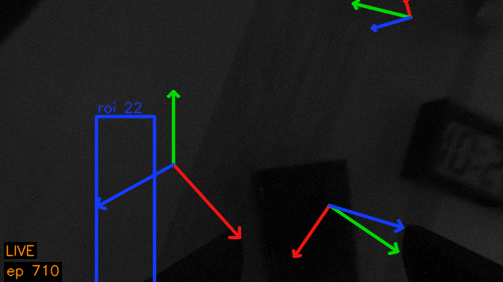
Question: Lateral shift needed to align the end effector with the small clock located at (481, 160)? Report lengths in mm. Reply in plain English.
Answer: The horizontal offset in the image from the tool tip to the small clock located at (481, 160) is 69 mm to the right.

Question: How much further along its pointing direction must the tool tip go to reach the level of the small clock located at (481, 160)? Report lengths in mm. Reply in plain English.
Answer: Looking down the gripper's axis, the fingertips are behind the small clock located at (481, 160) by 50 mm.

